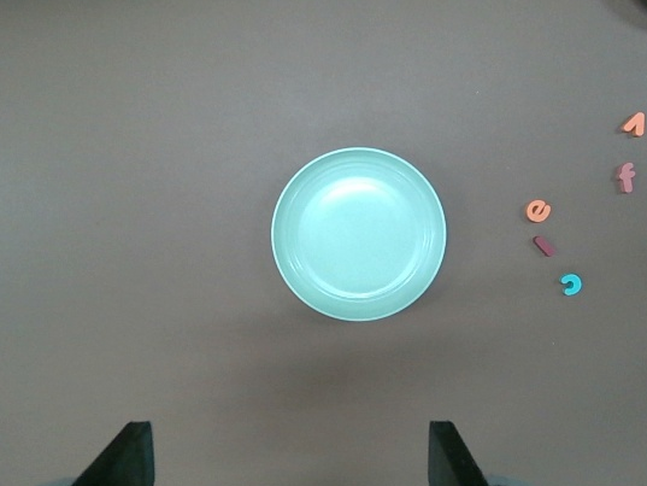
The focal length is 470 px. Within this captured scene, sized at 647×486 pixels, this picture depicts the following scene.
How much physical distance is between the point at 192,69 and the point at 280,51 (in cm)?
10.4

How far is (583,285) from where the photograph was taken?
0.549 m

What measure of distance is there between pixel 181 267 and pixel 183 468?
26.4cm

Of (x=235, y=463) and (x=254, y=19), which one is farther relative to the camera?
(x=235, y=463)

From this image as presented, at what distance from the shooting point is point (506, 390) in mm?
565

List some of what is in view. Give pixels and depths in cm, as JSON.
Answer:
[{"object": "green plate", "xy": [358, 234], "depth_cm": 54.7}]

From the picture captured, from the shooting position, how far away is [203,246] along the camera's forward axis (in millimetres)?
564

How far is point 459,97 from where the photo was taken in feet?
1.752

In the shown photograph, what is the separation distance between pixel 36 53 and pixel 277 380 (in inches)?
19.07

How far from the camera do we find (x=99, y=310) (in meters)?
0.577

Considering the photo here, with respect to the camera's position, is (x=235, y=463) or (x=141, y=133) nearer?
(x=141, y=133)

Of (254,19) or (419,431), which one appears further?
(419,431)

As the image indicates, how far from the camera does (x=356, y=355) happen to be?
0.569 meters

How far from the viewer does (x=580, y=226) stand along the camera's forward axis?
54.2 cm

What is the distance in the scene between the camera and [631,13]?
0.518m

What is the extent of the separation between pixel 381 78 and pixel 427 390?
1.227 ft

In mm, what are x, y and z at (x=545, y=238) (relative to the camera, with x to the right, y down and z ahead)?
(260, -5, 545)

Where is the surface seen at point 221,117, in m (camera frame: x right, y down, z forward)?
(-0.120, -0.146, 0.548)
